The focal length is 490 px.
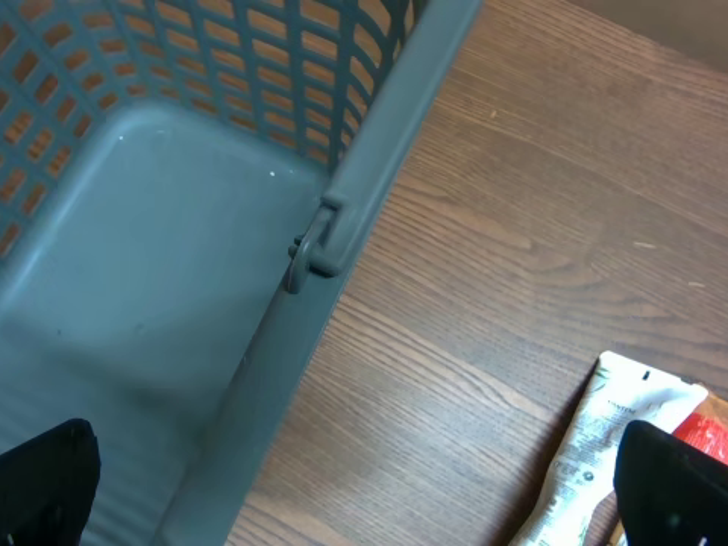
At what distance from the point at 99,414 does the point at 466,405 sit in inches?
11.12

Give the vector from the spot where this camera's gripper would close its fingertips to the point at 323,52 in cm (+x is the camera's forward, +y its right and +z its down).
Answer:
(20.5, -2.1, -16.9)

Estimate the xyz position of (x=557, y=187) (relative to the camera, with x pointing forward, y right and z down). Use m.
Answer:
(0.451, 0.175, -0.078)

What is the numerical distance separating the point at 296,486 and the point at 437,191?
0.274 m

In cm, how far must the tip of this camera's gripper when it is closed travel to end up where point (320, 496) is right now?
31.4

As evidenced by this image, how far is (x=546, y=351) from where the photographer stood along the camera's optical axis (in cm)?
41.1

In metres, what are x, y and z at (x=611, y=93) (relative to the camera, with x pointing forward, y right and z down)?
(0.479, 0.239, -0.174)

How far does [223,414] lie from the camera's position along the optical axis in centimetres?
12.7

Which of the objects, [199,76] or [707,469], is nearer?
[707,469]

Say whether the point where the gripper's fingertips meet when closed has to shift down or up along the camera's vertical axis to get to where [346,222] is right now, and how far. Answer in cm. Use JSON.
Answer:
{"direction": "up", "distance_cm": 4.8}

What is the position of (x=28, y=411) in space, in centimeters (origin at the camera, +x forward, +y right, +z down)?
(35.9, -25.2, 10.4)

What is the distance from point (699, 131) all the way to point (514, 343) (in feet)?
0.918

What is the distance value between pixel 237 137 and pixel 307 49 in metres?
0.140

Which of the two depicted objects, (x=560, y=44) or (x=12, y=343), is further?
(x=560, y=44)

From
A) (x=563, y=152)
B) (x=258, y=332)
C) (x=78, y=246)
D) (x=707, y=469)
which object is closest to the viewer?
(x=707, y=469)

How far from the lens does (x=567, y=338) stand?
0.414 metres

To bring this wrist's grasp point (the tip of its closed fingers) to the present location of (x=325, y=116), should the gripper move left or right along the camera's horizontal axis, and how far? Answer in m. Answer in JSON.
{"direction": "left", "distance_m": 0.024}

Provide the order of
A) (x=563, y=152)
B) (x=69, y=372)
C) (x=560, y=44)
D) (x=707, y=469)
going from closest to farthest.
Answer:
(x=707, y=469) < (x=69, y=372) < (x=563, y=152) < (x=560, y=44)

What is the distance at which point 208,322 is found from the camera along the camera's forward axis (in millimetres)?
383

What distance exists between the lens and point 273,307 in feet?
0.445

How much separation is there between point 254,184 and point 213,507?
32.5 cm

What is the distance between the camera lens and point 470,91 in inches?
18.70

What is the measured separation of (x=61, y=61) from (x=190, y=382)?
0.253 m

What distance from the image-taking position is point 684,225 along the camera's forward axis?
445 mm

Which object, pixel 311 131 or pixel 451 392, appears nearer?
pixel 311 131

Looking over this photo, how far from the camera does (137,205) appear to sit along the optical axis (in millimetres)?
404

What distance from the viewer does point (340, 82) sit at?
305 millimetres
